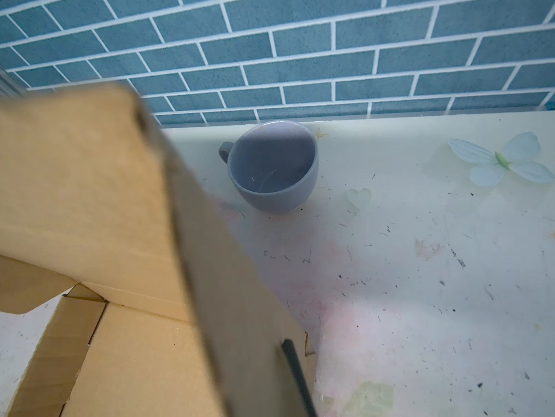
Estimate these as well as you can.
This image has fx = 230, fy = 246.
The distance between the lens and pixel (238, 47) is 41 cm.
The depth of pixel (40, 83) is 55 cm.
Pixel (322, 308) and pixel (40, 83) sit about 77 cm from each other.
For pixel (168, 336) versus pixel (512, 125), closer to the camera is pixel (168, 336).
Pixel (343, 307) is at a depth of 27 cm.
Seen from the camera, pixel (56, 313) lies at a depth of 26 cm.
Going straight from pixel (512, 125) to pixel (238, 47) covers 44 cm.
